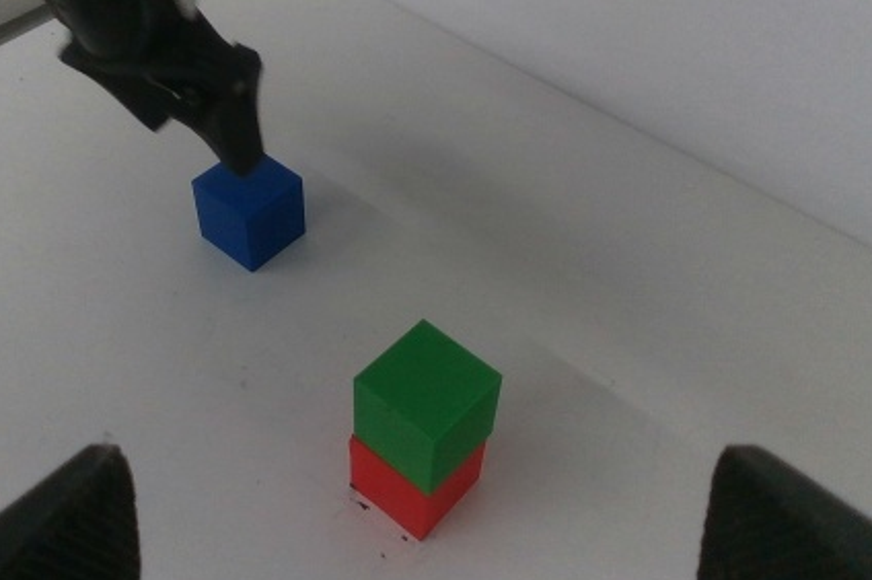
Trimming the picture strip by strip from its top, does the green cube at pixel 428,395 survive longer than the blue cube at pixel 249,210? Yes.
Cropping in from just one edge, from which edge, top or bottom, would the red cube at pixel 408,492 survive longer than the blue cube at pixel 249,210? Top.
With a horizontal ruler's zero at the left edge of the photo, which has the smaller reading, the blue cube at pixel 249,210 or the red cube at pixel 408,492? The blue cube.
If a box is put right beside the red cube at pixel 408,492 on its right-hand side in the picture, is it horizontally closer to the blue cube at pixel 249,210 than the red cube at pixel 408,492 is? No.
